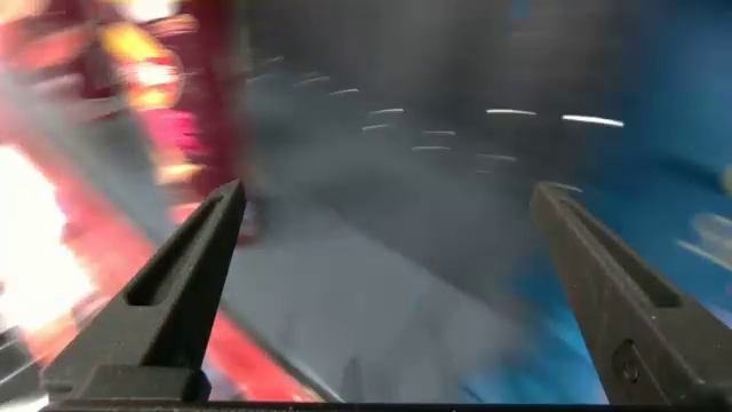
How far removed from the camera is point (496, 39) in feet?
1.153

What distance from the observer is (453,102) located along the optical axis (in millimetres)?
412

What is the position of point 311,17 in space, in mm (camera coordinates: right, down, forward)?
(-66, -231, 459)

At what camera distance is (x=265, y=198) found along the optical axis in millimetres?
395

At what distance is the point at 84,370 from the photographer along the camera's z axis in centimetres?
6.0

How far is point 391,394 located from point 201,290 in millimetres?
207

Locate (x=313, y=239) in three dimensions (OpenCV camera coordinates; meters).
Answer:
(-0.049, 0.033, 0.357)

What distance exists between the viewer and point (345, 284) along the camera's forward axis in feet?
1.056

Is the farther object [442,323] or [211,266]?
[442,323]

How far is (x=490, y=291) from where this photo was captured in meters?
0.332

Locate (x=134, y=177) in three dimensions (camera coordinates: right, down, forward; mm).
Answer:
(-247, -29, 398)

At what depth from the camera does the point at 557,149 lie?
372 mm

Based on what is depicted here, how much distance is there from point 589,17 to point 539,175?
6.13 inches

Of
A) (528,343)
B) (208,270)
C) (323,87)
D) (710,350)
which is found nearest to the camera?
(710,350)

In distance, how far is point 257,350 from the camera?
0.891 ft

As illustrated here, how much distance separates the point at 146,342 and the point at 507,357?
0.257 m

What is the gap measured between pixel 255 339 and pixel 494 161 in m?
0.307

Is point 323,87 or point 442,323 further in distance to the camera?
point 323,87

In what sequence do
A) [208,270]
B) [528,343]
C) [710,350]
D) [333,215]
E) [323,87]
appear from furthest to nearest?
[323,87]
[333,215]
[528,343]
[208,270]
[710,350]

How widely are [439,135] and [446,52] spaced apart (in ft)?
0.312

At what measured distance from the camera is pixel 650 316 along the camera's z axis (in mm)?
73

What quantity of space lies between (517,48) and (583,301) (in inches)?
12.44

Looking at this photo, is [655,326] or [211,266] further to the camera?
[211,266]
